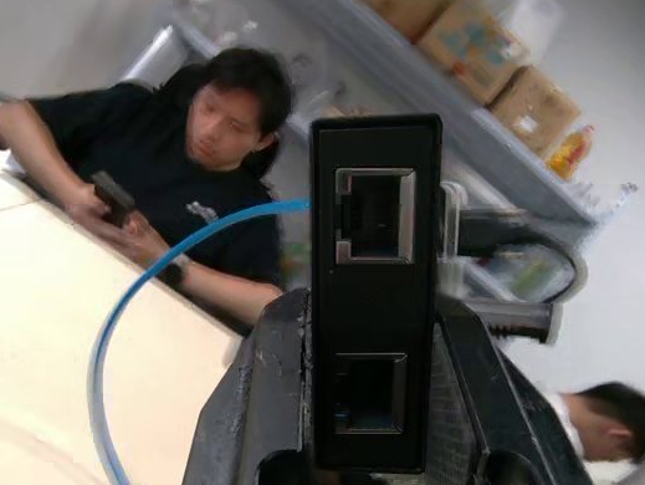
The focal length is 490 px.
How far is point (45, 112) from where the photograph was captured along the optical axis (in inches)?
37.68

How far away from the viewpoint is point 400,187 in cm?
8.0

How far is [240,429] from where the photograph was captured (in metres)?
0.062

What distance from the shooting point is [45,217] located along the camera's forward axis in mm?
620

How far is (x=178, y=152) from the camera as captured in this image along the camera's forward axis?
3.406 feet

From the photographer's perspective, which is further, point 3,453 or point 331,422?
point 3,453

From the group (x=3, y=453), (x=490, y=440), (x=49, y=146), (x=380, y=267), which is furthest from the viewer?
(x=49, y=146)

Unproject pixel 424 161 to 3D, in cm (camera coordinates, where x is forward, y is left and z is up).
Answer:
(7.9, -1.6, 1.3)

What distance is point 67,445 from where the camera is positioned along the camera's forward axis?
302 millimetres

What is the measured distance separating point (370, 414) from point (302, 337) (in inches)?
0.71

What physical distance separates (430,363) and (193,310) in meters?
0.701

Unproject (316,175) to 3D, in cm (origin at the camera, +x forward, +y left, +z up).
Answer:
(8.0, 0.1, 1.1)

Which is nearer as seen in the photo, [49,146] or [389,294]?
[389,294]

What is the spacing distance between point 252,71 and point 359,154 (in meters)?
0.946

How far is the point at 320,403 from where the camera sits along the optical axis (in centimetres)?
8.0

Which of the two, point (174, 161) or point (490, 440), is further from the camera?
point (174, 161)

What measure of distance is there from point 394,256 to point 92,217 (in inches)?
32.31

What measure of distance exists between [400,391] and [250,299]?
85.4cm

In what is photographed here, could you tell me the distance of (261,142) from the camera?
1056 mm

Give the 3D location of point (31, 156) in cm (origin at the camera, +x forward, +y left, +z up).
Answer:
(88.7, 53.0, 15.8)

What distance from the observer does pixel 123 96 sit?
1.046 m

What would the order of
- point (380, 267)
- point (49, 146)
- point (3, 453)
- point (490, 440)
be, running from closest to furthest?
point (490, 440)
point (380, 267)
point (3, 453)
point (49, 146)
